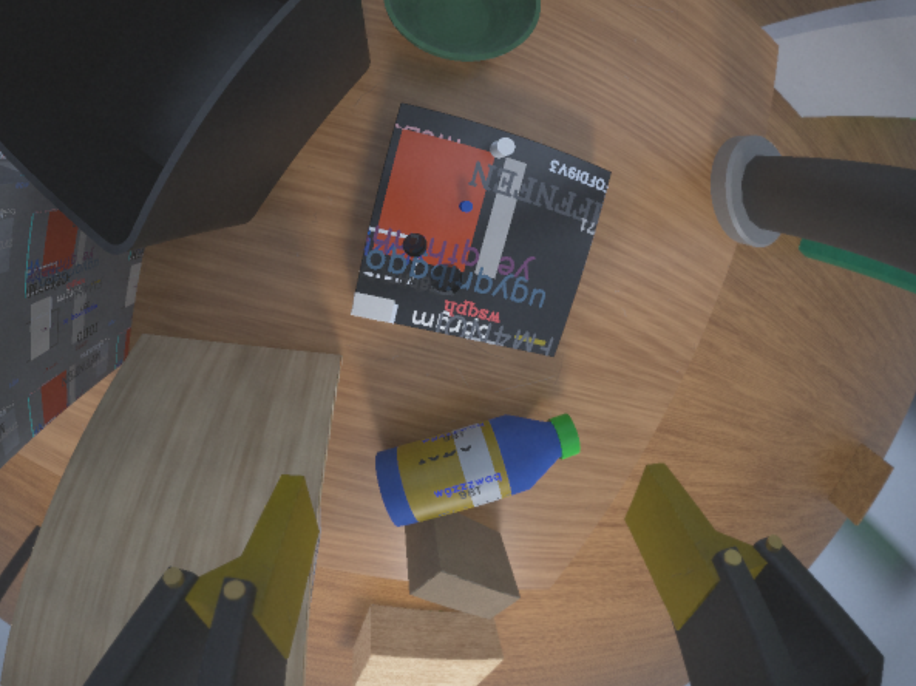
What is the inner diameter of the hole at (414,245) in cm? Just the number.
1.3

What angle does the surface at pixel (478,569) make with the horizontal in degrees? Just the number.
90

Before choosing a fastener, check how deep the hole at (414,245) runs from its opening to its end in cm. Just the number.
1.9

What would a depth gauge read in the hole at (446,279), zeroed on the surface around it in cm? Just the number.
0.9

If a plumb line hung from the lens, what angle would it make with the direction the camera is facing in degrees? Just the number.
22

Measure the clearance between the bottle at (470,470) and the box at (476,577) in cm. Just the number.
1.5

